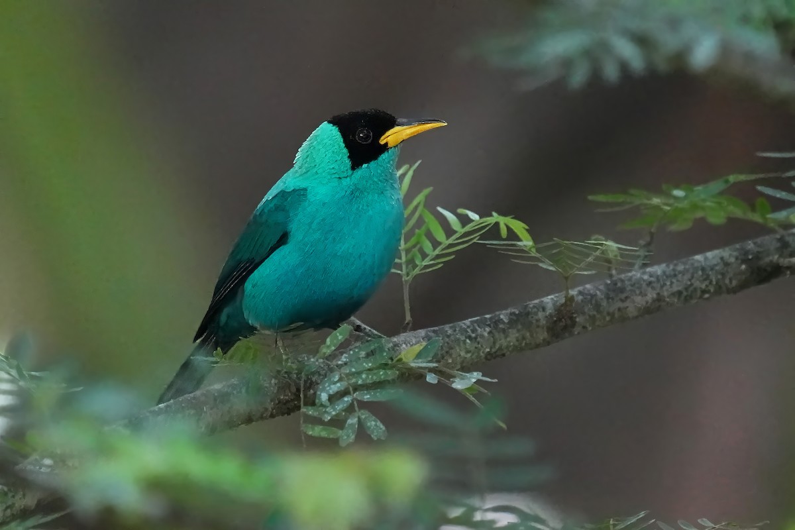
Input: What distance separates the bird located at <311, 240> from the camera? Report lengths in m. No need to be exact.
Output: 0.39 metres
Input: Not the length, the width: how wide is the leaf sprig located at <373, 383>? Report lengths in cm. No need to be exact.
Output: 3 centimetres
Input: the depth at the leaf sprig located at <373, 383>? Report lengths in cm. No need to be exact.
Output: 34 centimetres
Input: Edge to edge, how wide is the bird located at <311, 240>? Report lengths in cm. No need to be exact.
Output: 5 centimetres
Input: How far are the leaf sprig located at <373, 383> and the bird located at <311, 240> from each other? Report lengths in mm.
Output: 70 millimetres
